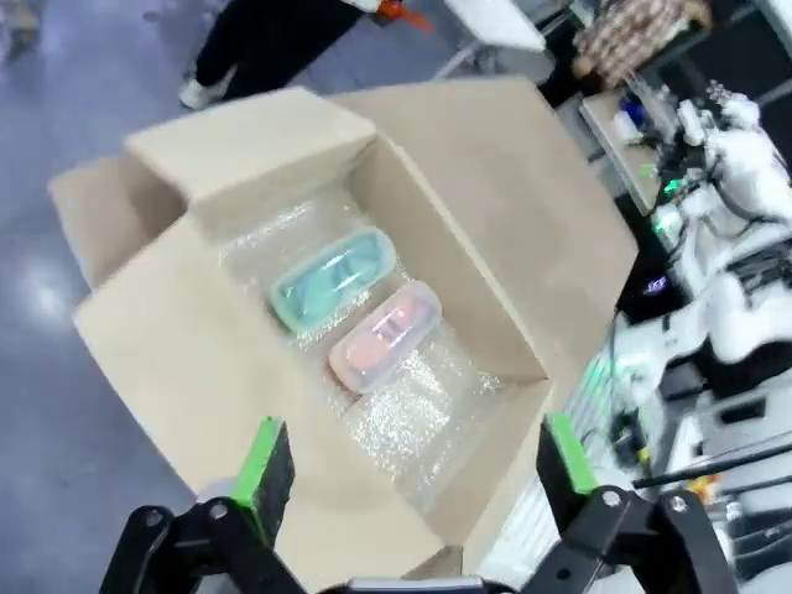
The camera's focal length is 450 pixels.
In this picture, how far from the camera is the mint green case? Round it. 18 inches
